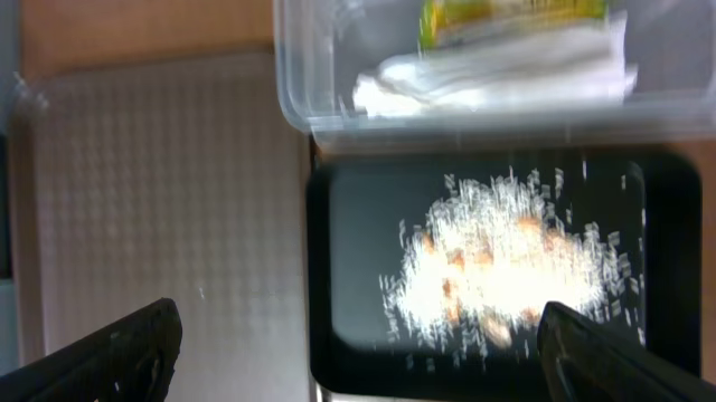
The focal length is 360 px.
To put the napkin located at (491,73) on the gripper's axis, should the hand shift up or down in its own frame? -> up
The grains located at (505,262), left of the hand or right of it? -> right
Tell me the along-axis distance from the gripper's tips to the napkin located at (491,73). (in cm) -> 21.8 centimeters
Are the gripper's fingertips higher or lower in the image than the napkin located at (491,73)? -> lower
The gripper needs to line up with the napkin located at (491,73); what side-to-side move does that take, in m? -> 0.102 meters to the right
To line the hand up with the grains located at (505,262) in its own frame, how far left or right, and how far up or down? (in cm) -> 11.9 centimeters to the right / 9.6 centimeters down
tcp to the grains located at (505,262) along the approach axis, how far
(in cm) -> 17.2 centimeters
